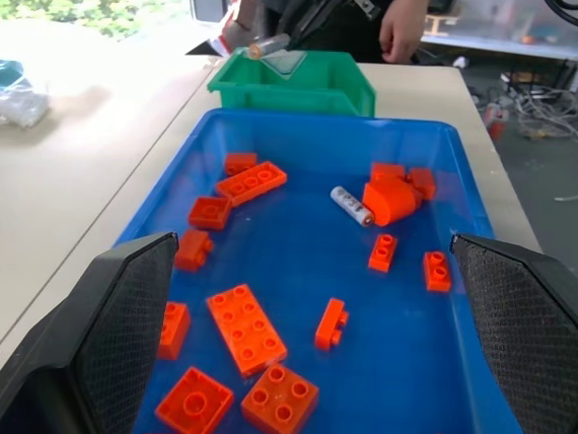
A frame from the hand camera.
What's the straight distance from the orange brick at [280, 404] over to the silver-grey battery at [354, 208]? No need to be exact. about 180 millimeters
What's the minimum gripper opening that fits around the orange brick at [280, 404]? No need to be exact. about 32 millimeters
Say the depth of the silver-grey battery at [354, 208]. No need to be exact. about 338 millimeters
